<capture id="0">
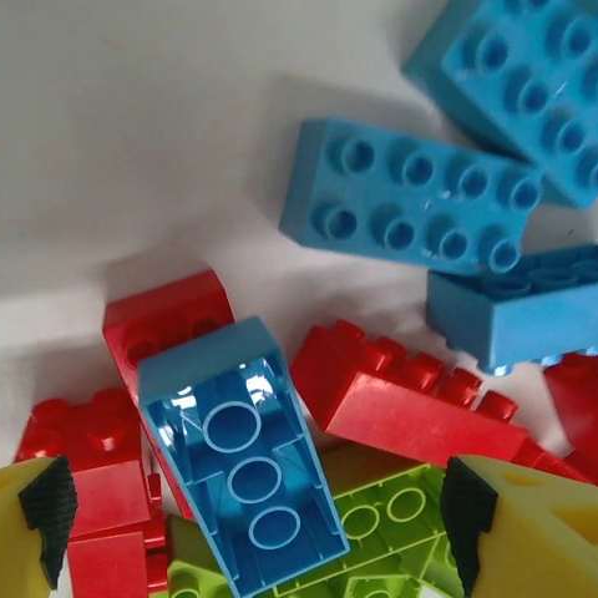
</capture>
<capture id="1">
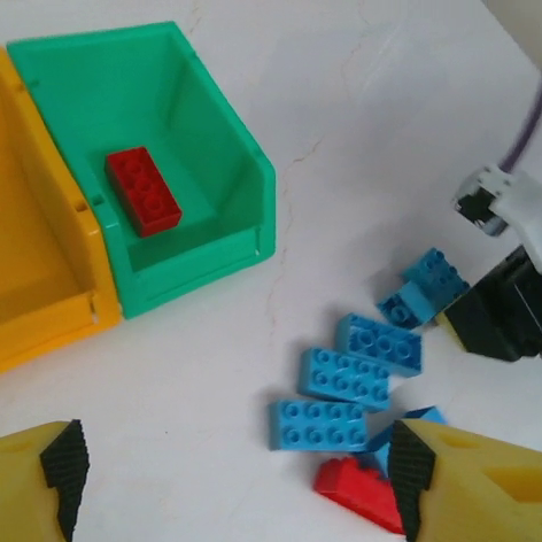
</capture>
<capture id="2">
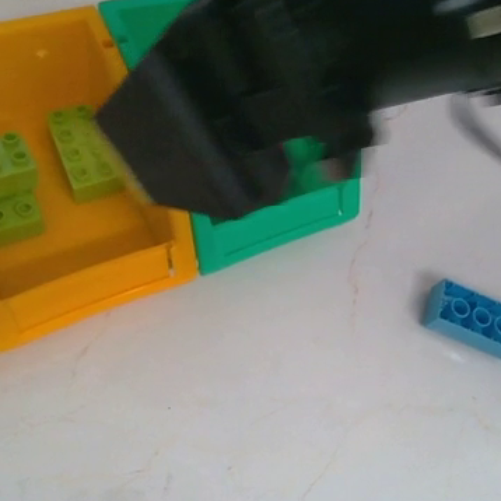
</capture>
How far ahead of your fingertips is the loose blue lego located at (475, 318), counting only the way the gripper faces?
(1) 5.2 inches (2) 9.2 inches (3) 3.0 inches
(2)
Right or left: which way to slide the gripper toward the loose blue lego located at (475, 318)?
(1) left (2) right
(2)
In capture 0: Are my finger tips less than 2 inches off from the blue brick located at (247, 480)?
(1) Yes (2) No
(1)
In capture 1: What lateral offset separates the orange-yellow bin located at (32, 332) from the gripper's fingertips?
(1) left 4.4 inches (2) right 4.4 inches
(1)
